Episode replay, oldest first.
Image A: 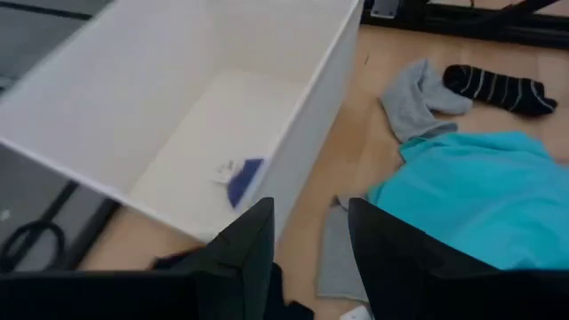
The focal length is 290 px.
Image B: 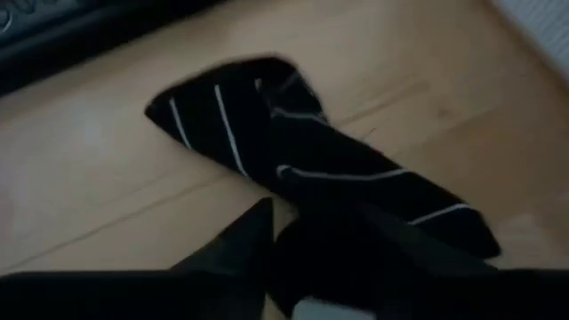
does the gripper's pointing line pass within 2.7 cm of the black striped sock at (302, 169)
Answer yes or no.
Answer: Yes.
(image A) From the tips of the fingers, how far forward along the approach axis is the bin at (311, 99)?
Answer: 18.1 cm.
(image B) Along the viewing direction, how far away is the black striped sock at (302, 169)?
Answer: Looks like 11.7 cm.
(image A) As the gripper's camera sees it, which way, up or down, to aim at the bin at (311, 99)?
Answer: Up, toward the bin at (311, 99).
